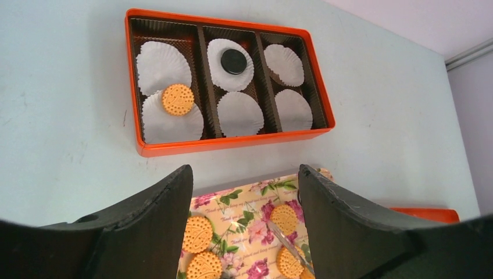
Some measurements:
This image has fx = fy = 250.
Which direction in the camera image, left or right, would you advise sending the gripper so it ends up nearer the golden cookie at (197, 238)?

left

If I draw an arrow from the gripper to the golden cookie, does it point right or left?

left

